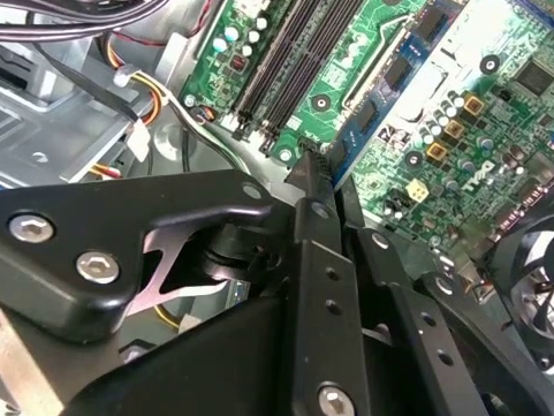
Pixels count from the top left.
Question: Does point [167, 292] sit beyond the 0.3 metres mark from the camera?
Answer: no

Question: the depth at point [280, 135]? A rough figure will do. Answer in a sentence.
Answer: The distance between the lens and point [280, 135] is 0.31 metres.

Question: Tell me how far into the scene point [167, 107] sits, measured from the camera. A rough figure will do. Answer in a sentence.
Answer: In camera coordinates, point [167, 107] has a depth of 0.31 metres.

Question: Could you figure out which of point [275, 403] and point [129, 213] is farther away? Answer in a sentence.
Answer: Comparing point [129, 213] and point [275, 403], the more distant object is point [129, 213].

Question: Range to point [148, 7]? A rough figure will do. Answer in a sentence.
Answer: The camera sees point [148, 7] at a depth of 0.23 metres.

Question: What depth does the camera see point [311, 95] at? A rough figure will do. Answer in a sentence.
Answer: The depth of point [311, 95] is 0.29 metres.

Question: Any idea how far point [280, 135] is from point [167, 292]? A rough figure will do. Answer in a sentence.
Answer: The estimated distance from point [167, 292] to point [280, 135] is 0.21 metres.

